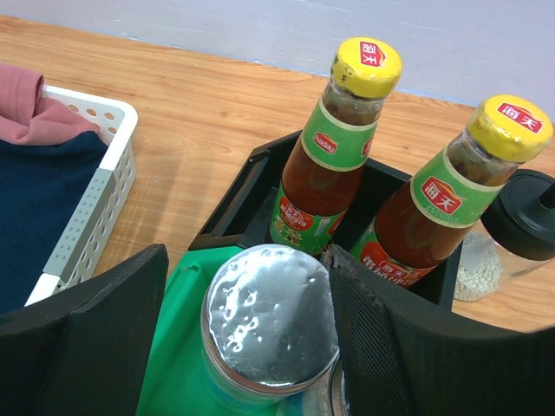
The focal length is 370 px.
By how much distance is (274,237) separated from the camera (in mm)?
309

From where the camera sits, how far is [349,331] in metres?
0.11

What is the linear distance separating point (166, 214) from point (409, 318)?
0.935 feet

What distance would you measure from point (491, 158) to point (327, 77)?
0.33 metres

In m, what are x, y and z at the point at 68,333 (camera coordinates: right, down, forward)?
(-0.043, 0.026, 0.075)

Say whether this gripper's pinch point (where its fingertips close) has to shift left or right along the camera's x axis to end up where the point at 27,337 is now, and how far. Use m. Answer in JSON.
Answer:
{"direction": "left", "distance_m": 0.030}

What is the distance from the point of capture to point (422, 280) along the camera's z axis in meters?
0.27

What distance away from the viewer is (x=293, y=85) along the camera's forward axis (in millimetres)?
453

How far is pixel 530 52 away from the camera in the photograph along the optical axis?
418mm

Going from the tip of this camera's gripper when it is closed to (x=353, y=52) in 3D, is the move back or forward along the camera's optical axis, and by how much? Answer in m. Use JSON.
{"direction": "forward", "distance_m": 0.028}

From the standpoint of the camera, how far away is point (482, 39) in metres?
0.41

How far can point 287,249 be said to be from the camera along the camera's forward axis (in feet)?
0.52

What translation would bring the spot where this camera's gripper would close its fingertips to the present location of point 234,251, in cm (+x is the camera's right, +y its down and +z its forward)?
(-1.4, 0.9, 8.7)

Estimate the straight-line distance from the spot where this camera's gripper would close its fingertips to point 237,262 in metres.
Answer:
0.007

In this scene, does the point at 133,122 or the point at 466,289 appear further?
the point at 466,289

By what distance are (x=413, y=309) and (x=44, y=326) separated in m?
0.08

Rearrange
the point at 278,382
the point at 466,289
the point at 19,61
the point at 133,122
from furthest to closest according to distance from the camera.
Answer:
the point at 19,61 → the point at 466,289 → the point at 133,122 → the point at 278,382

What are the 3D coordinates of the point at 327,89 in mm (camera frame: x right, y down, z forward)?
(26, -61, 194)

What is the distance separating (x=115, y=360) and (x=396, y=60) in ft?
0.56

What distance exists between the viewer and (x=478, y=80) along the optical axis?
1.488ft

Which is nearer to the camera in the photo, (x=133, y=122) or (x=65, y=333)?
(x=65, y=333)

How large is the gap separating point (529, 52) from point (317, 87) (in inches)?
9.10

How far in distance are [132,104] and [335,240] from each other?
0.852ft

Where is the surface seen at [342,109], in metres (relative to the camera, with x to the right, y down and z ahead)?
(0.033, -0.050, 0.191)

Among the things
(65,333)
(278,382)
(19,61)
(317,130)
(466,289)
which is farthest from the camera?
(19,61)

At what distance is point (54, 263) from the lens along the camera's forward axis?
209mm

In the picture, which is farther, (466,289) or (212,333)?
(466,289)
